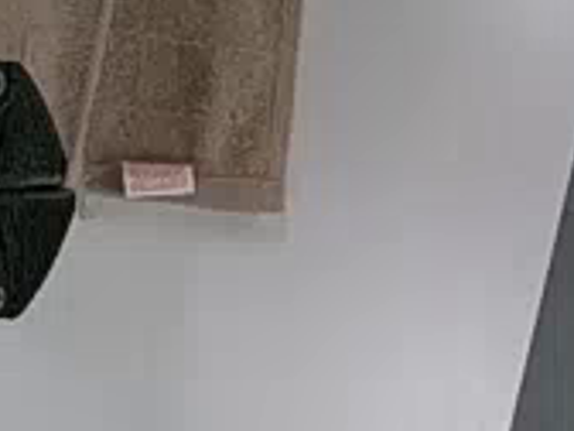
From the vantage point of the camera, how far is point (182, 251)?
0.319 meters

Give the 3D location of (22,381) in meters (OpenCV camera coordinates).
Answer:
(-0.106, 0.066, 0.305)

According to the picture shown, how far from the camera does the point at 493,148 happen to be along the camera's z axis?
356mm

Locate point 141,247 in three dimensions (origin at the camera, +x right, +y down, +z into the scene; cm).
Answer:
(-6.0, 1.3, 31.4)

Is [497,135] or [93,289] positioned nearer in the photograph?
[93,289]

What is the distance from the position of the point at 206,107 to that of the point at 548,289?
3.699 feet

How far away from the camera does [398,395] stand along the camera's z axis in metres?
0.349

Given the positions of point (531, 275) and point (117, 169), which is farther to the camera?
point (531, 275)

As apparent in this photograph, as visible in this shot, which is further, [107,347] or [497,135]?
[497,135]

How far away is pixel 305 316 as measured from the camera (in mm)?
335

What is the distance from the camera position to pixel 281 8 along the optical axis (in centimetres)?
31.3

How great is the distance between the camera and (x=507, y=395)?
1.192 ft

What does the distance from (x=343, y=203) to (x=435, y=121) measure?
0.197ft

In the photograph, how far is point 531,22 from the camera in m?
0.359

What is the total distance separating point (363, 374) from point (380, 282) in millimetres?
43

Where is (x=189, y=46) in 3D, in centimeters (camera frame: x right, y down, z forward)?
(-4.0, -7.0, 30.4)

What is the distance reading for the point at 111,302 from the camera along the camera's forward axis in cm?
31.3

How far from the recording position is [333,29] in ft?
1.089

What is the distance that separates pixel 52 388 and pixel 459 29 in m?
0.242

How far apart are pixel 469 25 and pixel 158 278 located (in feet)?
0.614

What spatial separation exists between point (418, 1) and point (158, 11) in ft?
0.402
